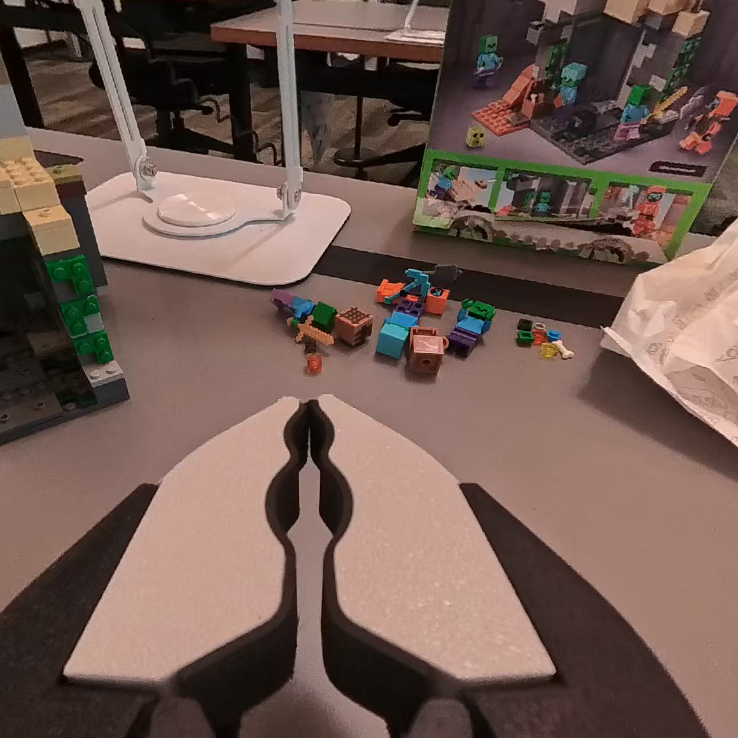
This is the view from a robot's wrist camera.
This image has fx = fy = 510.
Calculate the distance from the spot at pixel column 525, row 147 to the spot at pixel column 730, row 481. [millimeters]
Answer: 258 millimeters.
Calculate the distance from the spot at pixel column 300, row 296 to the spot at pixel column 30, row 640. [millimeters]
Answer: 300 millimeters.
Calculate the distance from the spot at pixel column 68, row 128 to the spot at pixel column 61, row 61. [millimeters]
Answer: 1934 millimeters.
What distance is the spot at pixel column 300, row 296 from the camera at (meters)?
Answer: 0.348 meters.
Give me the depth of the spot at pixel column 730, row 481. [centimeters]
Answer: 24.9 centimeters.
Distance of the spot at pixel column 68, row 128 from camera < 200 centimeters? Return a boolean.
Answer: False
